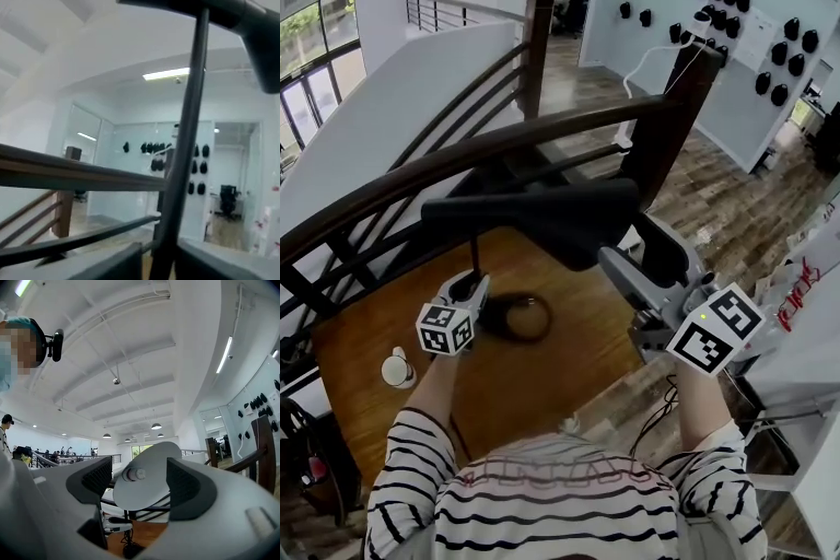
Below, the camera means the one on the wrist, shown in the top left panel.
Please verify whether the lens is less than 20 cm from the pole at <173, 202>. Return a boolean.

true

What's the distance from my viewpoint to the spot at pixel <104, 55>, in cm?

224.0 cm

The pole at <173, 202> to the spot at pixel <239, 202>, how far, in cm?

477.0 cm

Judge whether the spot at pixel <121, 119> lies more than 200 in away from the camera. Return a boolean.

false

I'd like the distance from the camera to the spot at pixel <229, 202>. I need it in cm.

384.2 cm

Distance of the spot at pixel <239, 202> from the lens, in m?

3.692 m

